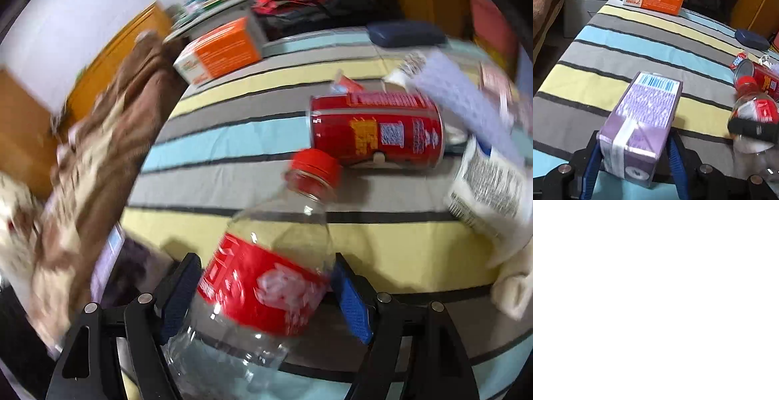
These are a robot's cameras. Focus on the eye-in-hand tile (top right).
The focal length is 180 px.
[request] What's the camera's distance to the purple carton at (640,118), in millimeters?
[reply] That's 98 mm.
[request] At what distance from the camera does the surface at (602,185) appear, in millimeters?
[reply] The surface at (602,185) sits about 116 mm away.
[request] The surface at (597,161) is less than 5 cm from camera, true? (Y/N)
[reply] N
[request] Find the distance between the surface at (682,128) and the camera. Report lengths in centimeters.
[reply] 17.5 cm, roughly.
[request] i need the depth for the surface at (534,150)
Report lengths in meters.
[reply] The surface at (534,150) sits about 0.111 m away.
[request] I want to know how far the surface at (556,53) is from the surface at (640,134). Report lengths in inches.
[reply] 34.9 in or so.
